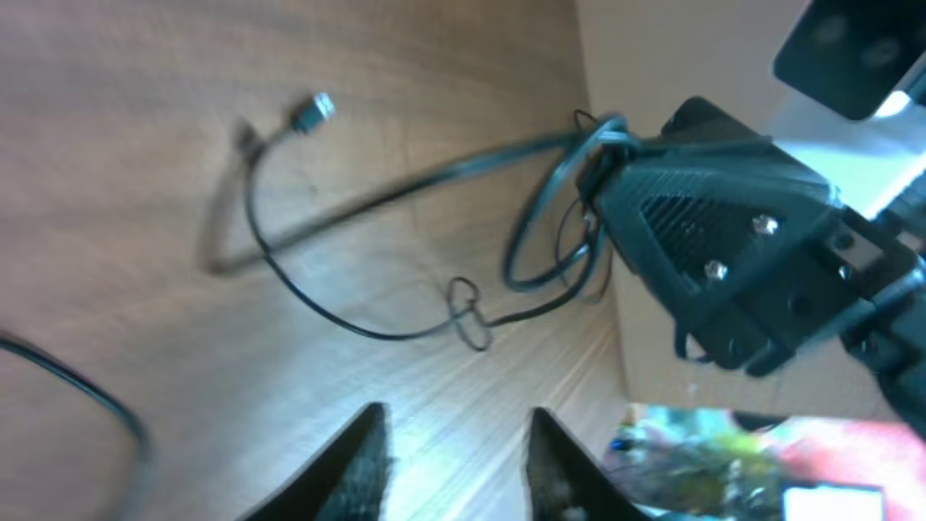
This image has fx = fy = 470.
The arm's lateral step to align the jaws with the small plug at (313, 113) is 97mm left.
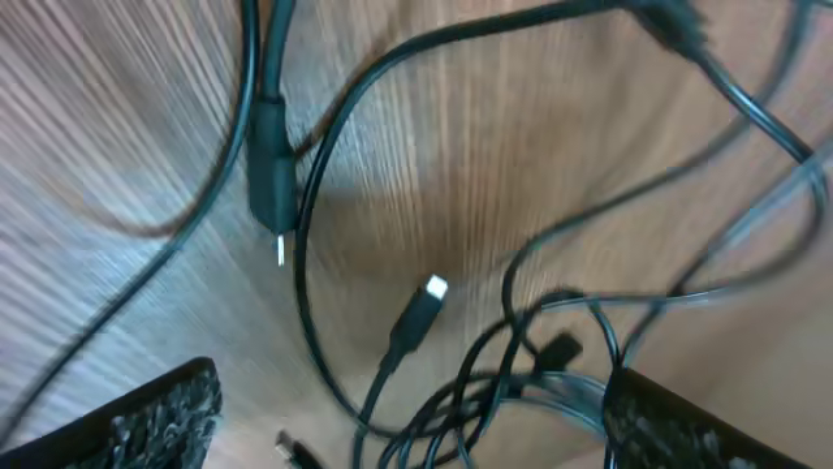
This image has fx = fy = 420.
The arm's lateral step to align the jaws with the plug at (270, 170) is 39mm left.
